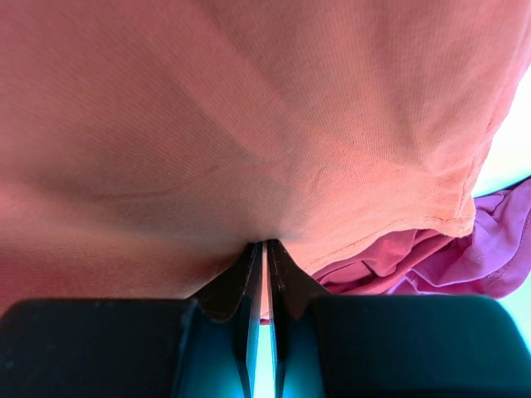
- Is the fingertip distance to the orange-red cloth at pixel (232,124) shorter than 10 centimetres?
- Yes.
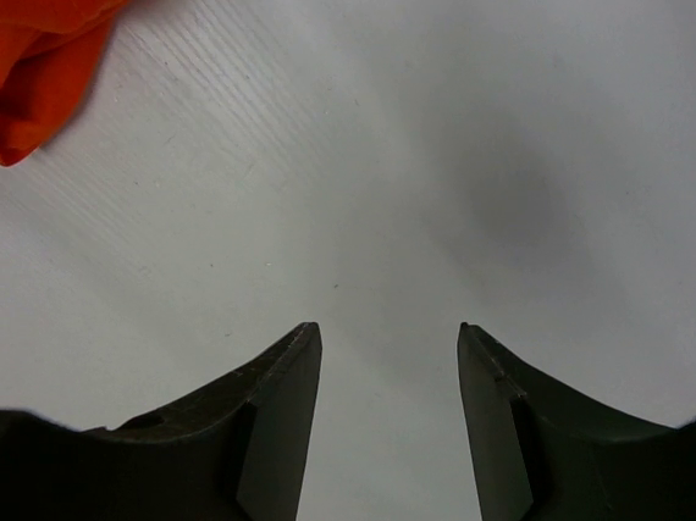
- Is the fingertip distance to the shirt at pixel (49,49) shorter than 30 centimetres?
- Yes.
